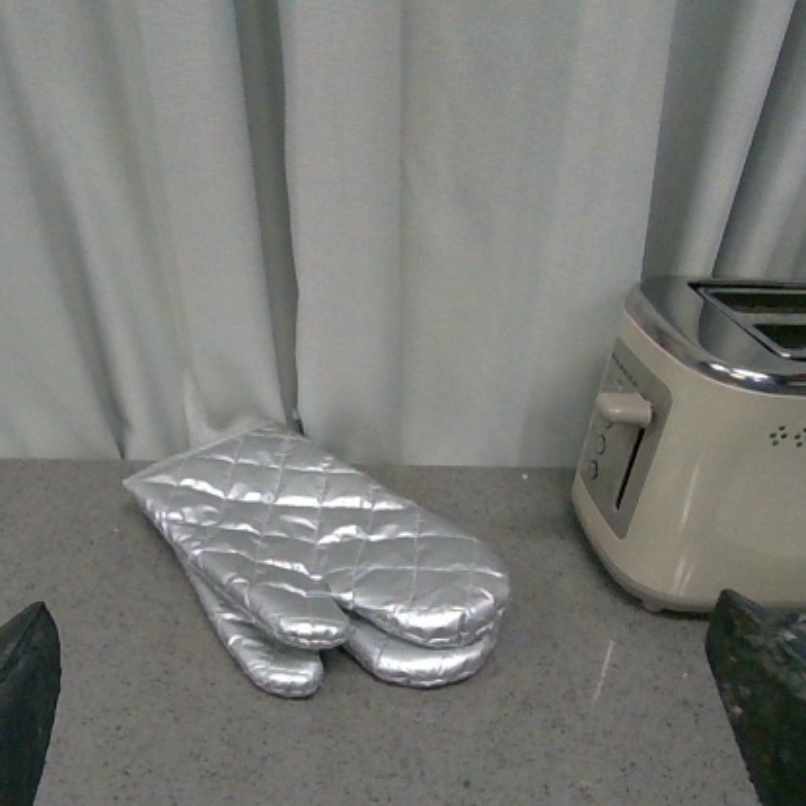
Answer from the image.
How far does the toaster @ x=754, y=456 sit to either side of the jaws?
1. 0.251 metres to the left 2. 0.251 metres to the right
Answer: 2
how far away is the toaster @ x=754, y=456 from the camera in this shot
1. 0.249 metres 2. 0.140 metres 3. 0.444 metres 4. 0.790 metres
Answer: 3
